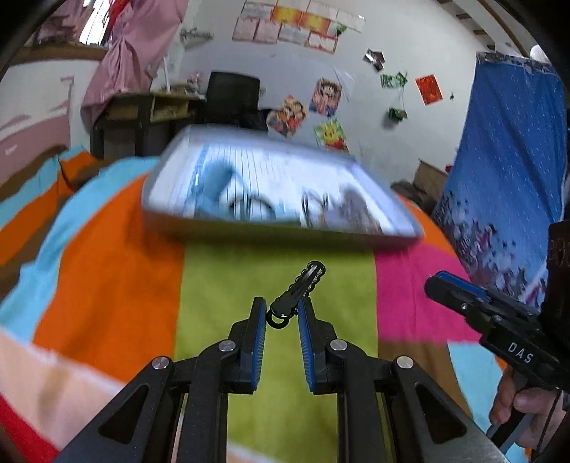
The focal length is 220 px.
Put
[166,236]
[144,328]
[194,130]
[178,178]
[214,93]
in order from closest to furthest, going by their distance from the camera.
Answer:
[144,328], [166,236], [178,178], [194,130], [214,93]

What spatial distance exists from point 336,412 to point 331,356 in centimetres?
14.9

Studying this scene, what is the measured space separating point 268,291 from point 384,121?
2.204 meters

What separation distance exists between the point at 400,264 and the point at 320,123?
189.5 cm

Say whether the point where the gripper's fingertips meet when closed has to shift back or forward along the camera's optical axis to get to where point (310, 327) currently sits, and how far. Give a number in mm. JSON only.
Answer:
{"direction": "back", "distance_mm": 37}

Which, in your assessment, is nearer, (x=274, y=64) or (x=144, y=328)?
(x=144, y=328)

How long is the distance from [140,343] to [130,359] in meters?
0.019

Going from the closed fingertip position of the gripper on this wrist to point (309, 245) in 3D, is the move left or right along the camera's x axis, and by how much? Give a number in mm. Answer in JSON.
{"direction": "right", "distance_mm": 31}

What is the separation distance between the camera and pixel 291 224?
0.197 metres

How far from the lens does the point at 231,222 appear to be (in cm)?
18.5

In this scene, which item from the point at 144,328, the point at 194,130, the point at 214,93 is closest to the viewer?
the point at 144,328

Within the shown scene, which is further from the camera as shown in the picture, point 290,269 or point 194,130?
point 194,130

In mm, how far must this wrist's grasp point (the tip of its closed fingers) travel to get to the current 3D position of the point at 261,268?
91

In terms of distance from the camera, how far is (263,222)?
189mm

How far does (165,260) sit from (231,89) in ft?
5.737

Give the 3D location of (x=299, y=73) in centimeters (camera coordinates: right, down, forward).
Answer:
(16.1, -153.4, 147.8)

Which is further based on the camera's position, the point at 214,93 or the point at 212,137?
the point at 214,93

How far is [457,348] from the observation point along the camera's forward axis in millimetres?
228

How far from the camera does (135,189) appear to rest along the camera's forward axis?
247 mm

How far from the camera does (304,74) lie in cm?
148.4

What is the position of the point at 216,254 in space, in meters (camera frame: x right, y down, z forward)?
(-0.065, 0.007, 0.212)

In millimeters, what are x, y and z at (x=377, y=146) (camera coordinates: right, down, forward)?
(941, -990, 1853)

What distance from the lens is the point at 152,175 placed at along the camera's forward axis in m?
0.196

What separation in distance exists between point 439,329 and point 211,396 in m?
0.322

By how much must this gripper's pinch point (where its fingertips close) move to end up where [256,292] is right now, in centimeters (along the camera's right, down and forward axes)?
(-2.4, 0.9, 7.7)

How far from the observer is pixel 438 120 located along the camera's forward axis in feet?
5.343

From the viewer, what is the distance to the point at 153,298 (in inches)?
6.76
